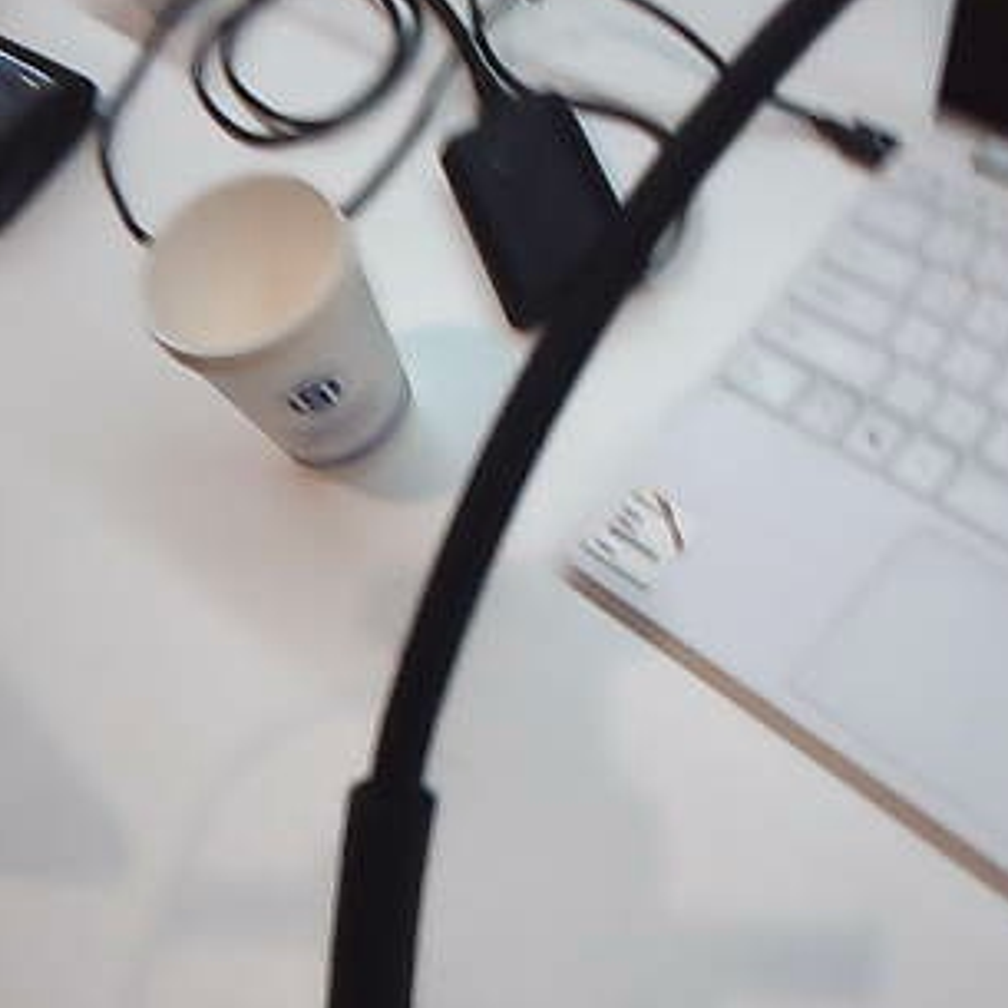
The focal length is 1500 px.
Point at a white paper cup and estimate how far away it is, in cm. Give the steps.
Location: (262, 302)
Endpoints: (183, 209), (396, 422)
Span in pixels = √((396 - 183)² + (422 - 209)²) = 301 px
Physical span ≈ 10.2 cm
Distance from the camera = focal length × physical span / span in pixels = 1500 × 10.2 / 301 = 50.8 cm
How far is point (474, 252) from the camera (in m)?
0.586
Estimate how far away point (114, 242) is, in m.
0.649
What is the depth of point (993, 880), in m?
0.428
